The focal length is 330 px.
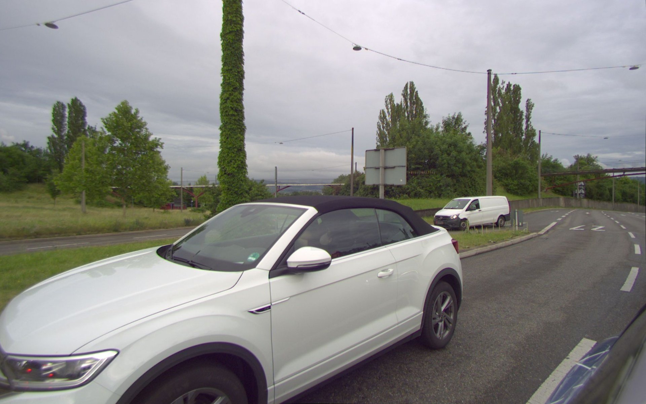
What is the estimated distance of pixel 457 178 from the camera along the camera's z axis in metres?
33.1

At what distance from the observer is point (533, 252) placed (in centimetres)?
976

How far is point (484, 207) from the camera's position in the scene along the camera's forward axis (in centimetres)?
1974

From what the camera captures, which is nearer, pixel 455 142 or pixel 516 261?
pixel 516 261

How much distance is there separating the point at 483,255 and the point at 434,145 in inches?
1018

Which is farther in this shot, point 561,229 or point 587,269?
point 561,229

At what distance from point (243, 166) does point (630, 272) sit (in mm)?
12680

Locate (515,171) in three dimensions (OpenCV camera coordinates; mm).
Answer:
(26864, -3431, 45590)

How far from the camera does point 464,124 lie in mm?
38035

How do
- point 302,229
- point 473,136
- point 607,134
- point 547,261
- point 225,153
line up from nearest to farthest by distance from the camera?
point 302,229, point 547,261, point 225,153, point 473,136, point 607,134

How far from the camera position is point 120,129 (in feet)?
94.2

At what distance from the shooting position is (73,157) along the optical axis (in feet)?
167

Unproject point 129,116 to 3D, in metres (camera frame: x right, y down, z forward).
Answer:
(-16.77, -6.92, 29.51)

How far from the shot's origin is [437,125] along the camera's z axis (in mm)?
42170

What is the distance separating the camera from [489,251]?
31.9 feet

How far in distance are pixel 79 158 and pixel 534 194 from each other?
7067 centimetres

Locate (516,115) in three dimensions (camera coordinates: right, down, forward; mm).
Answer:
(45597, -18273, 76818)

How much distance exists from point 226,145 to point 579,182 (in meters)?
90.0

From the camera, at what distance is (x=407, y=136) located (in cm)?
3876

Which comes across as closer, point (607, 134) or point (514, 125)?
point (607, 134)

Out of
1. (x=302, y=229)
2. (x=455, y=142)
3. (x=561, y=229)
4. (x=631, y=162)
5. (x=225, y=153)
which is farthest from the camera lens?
(x=631, y=162)

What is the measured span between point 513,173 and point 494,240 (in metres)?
41.0

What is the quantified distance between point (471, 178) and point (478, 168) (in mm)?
1464
